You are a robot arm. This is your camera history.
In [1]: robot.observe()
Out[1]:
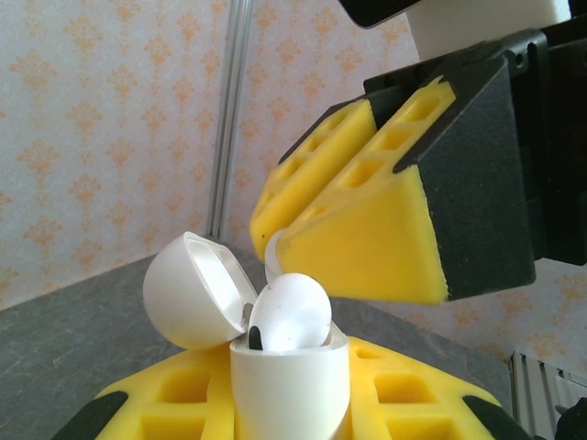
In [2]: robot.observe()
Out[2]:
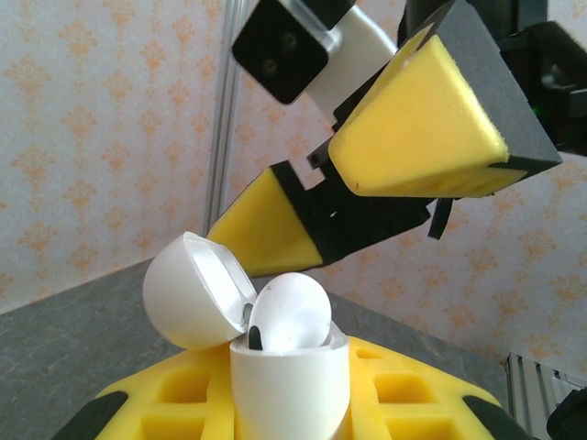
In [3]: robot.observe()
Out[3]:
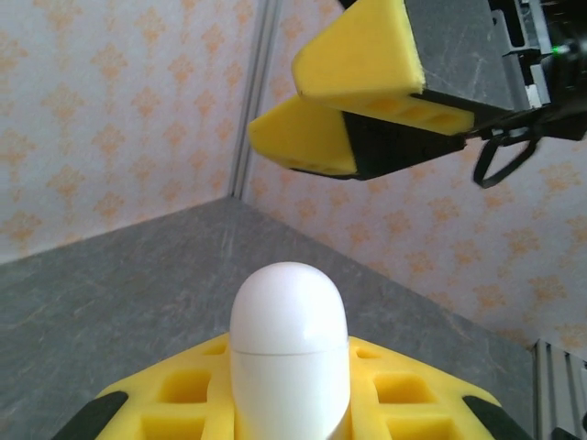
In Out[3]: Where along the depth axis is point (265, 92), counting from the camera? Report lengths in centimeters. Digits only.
83.4
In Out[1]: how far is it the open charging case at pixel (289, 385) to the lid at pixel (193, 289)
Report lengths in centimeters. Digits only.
2.2
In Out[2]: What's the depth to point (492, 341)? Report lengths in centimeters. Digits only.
68.9
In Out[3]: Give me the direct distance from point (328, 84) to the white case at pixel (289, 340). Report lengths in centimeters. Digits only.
8.1
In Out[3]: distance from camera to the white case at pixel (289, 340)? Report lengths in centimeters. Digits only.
5.8
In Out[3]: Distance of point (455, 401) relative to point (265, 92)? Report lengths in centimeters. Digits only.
84.5
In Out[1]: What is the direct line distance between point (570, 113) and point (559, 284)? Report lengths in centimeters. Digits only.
66.8
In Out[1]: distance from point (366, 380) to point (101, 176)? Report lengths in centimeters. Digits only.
69.0
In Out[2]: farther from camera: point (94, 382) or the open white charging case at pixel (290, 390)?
point (94, 382)
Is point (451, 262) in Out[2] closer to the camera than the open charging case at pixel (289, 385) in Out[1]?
no
